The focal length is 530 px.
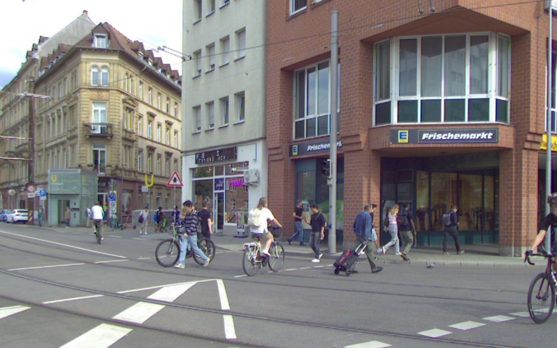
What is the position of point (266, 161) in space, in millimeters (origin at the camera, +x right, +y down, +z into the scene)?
(-591, -553, 24301)

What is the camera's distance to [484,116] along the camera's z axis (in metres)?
18.6

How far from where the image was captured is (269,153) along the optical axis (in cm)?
2436

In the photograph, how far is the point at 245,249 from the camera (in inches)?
477

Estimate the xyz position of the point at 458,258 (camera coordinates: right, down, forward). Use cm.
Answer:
(555, 253, 1678)

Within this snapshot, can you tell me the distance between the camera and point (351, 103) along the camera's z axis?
1971 centimetres

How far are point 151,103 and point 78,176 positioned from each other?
56.9 ft

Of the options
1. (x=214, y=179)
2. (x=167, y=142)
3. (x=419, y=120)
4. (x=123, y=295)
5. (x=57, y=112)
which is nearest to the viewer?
(x=123, y=295)

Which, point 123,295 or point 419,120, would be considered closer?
point 123,295

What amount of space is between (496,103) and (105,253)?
1386cm

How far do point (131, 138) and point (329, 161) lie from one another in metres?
36.1

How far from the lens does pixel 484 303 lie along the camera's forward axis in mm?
8673

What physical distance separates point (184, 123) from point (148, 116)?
27.1 metres

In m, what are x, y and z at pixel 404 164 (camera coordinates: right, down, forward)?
(5.12, -0.36, 22.19)

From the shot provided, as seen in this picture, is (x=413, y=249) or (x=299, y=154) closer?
(x=413, y=249)

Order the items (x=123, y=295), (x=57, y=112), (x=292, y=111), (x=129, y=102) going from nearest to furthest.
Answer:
1. (x=123, y=295)
2. (x=292, y=111)
3. (x=129, y=102)
4. (x=57, y=112)

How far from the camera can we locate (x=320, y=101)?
84.5ft

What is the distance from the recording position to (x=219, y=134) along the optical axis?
89.4 feet

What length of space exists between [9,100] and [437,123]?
72.4 meters

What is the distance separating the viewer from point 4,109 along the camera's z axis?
77840 millimetres

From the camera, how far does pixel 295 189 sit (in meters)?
23.3

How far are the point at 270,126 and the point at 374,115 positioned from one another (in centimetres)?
563

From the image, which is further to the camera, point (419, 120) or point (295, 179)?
point (295, 179)
